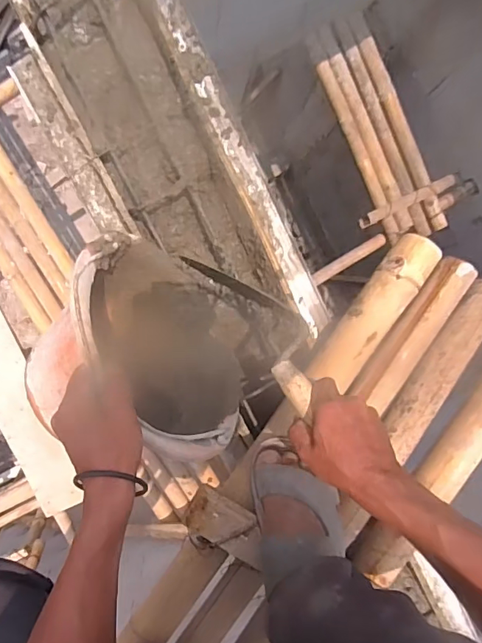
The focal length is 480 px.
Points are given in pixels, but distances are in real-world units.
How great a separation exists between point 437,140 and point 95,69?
83.43 inches

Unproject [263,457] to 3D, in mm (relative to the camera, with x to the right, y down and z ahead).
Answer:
(23, 167, 571)

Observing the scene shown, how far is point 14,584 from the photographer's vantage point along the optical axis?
346 millimetres

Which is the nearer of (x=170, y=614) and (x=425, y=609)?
(x=170, y=614)

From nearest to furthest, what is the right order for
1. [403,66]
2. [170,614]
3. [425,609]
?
[170,614] → [425,609] → [403,66]

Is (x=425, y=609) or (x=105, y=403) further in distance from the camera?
(x=425, y=609)

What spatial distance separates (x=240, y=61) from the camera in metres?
1.915

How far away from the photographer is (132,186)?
2.198 feet

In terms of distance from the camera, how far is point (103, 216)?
0.636 m

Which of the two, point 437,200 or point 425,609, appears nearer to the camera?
point 425,609

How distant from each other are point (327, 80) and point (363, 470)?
2204mm

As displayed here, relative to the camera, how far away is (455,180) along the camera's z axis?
2468 mm

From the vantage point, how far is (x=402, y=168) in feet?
7.789

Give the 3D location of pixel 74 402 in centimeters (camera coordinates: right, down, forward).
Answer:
(-14.0, 6.9, 37.7)

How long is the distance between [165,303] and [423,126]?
2.239m

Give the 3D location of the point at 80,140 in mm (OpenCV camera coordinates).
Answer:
(-208, -221, 627)

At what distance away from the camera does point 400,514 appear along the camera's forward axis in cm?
39.7

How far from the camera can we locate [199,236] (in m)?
0.687

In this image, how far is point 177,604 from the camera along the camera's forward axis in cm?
57.7

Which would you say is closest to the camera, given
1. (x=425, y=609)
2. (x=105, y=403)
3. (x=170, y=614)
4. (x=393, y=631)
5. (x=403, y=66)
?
(x=393, y=631)

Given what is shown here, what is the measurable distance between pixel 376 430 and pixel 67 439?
272 mm

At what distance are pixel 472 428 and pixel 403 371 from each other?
111mm

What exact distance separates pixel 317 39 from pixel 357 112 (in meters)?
0.323
